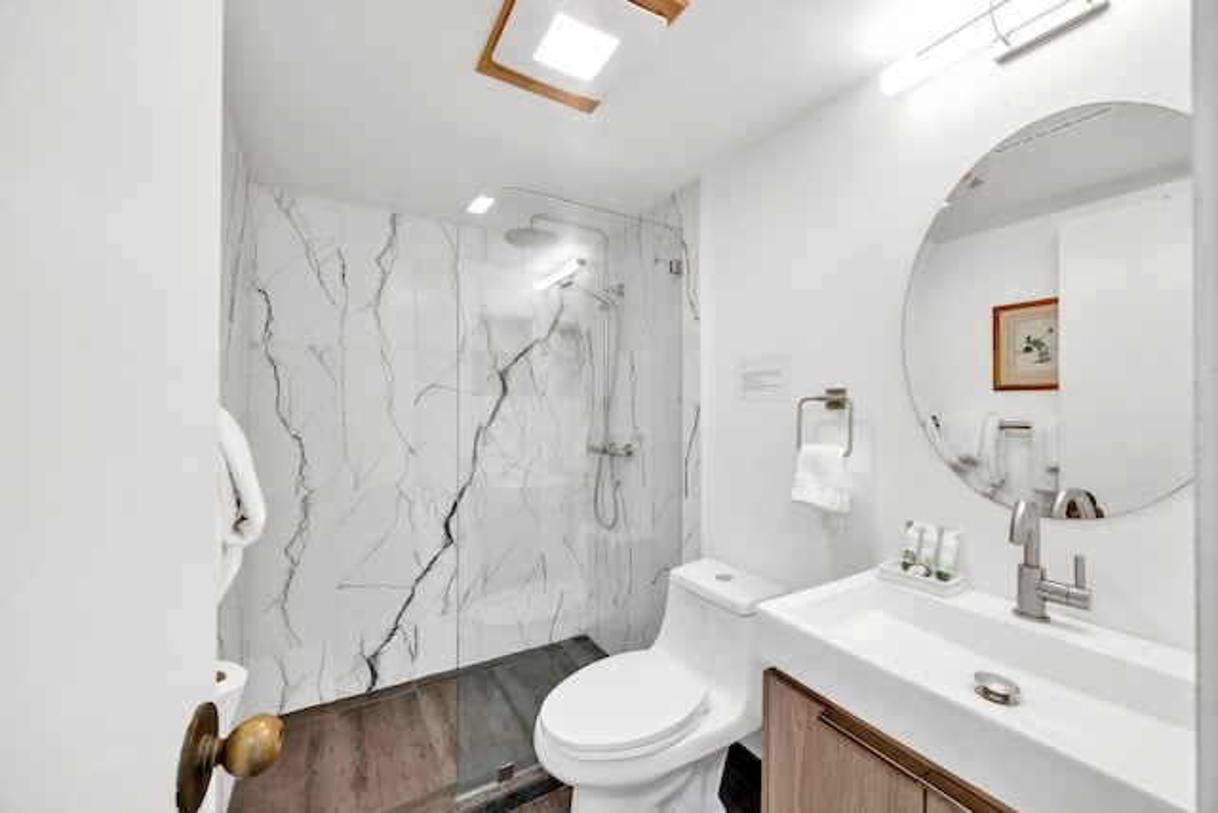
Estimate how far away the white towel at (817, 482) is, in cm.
147.8
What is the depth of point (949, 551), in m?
1.251
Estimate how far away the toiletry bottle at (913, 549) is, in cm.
131.1
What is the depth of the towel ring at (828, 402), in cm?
152.5
